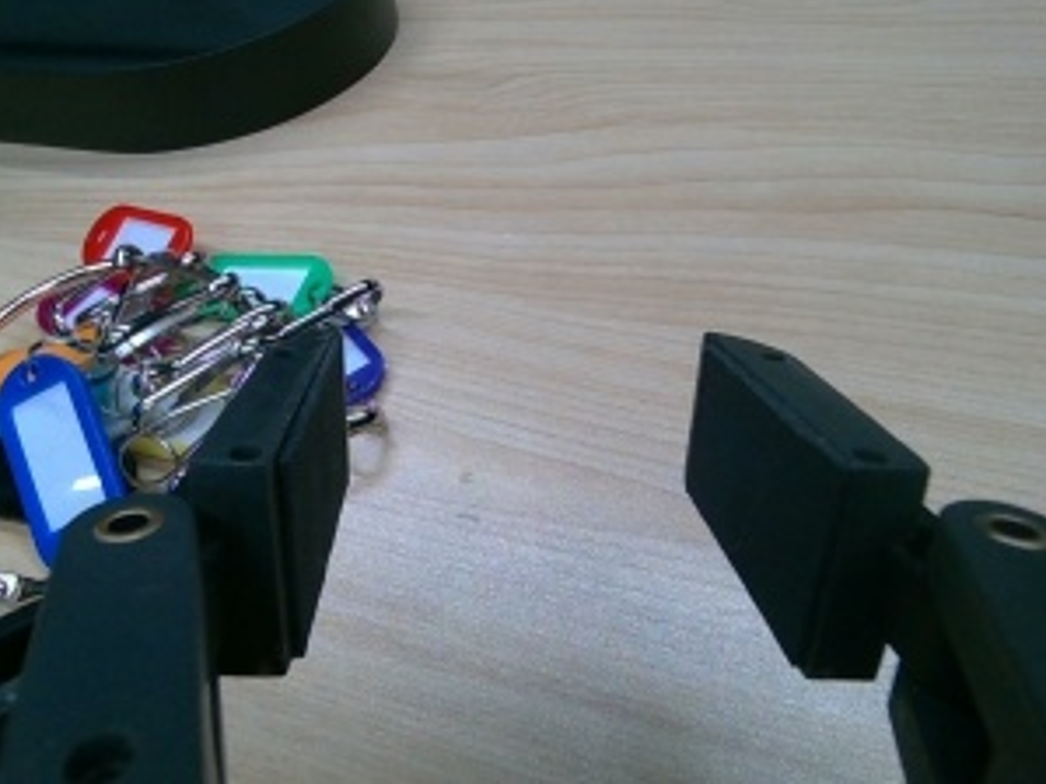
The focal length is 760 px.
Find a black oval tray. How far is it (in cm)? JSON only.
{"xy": [96, 47], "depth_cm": 32.3}
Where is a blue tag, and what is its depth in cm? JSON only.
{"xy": [57, 449], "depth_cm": 15.2}
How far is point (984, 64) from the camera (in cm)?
23.9
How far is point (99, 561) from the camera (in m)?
0.063
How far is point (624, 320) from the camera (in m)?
0.183
